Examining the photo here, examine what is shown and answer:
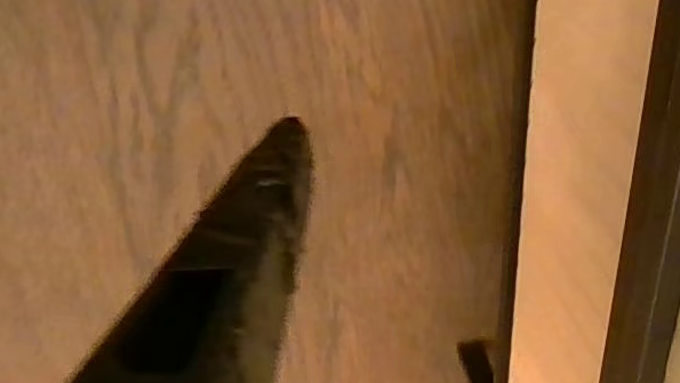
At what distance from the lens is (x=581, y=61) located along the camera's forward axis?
0.282 metres

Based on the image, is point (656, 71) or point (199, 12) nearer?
point (656, 71)

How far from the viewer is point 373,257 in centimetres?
52.9

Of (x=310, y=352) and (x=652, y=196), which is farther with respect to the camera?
(x=310, y=352)

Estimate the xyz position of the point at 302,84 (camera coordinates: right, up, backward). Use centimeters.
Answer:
(-2.1, 6.6, -46.0)

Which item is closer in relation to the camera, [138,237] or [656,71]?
[656,71]

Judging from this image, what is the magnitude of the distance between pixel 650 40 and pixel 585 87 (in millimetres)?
61

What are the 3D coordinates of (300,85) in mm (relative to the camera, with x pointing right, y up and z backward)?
(-23, 65, -461)

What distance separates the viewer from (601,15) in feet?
0.843

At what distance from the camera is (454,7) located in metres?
0.447

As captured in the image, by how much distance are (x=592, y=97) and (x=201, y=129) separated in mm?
265

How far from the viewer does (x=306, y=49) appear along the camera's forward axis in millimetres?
450

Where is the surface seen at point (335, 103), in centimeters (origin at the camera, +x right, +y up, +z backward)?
(-0.1, 5.5, -46.9)

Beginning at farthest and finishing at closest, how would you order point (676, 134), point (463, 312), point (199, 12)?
point (463, 312) → point (199, 12) → point (676, 134)

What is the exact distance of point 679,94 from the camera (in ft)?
0.610

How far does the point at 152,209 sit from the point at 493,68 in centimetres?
23.5

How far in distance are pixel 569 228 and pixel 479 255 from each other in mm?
226

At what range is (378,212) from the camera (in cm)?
51.1

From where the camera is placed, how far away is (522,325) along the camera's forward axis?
1.339 feet

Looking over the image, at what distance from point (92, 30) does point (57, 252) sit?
14.8 cm

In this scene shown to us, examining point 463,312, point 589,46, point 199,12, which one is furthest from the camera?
point 463,312

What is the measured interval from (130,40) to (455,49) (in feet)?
0.623

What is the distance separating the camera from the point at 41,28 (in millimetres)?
428
